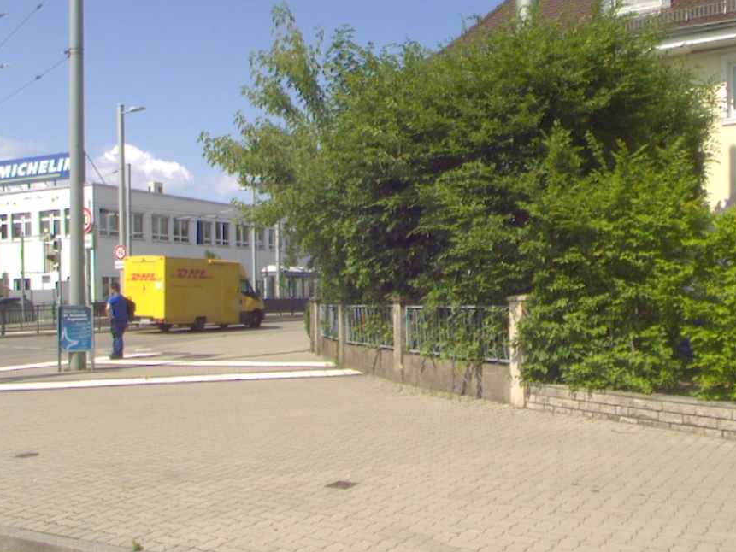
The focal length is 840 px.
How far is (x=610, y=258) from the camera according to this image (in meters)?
8.41

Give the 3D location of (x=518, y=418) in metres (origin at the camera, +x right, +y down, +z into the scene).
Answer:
(1.61, 1.46, 8.92)

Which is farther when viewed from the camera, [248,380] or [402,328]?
[248,380]

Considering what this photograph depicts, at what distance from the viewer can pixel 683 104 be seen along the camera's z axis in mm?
13902

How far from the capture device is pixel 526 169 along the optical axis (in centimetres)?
969

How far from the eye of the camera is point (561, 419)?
8.68 m

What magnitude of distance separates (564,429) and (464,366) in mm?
2357

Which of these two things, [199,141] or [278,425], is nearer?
[278,425]

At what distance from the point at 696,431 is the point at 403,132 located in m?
5.43

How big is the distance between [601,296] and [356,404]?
326 centimetres

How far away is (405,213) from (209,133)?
5.58 m

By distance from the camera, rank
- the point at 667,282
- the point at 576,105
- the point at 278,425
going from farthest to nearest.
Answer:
the point at 576,105
the point at 278,425
the point at 667,282

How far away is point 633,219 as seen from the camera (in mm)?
8434

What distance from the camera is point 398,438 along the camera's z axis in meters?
7.91

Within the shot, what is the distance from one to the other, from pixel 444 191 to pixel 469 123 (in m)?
0.86

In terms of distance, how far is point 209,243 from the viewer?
256 feet

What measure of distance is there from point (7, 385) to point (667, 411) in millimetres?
10446

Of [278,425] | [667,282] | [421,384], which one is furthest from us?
[421,384]

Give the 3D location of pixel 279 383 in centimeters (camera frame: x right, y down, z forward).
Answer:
(-138, 161, 1309)

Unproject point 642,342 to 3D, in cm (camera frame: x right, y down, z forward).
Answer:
(291, 67, 888)

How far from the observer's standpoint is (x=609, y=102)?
960cm

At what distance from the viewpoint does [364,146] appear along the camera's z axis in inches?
469

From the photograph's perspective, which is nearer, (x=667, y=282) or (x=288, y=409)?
(x=667, y=282)
